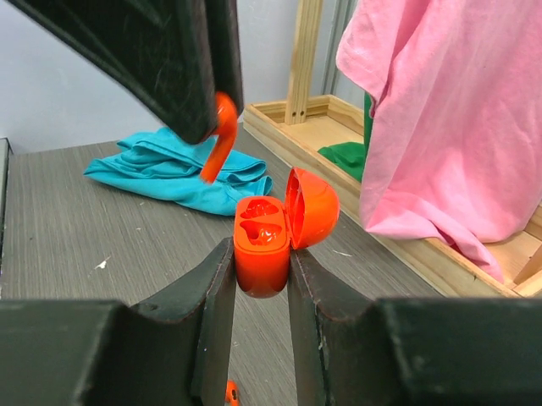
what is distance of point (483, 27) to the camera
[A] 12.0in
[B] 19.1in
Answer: [A] 12.0in
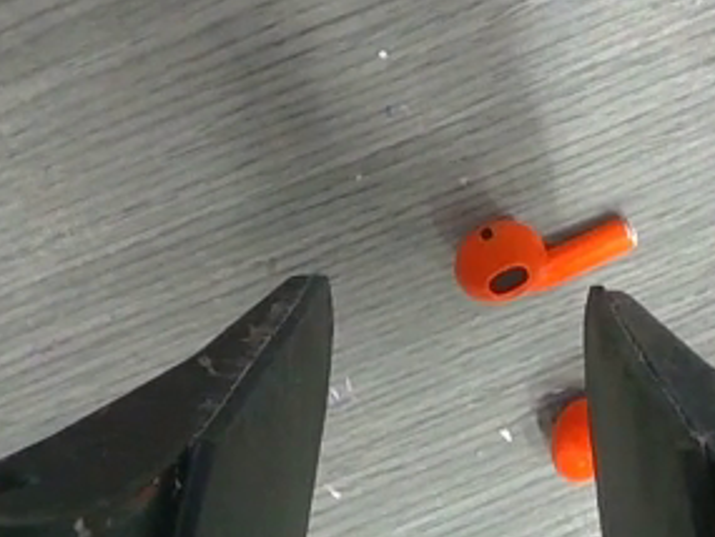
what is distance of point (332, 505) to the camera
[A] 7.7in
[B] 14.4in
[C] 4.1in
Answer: [A] 7.7in
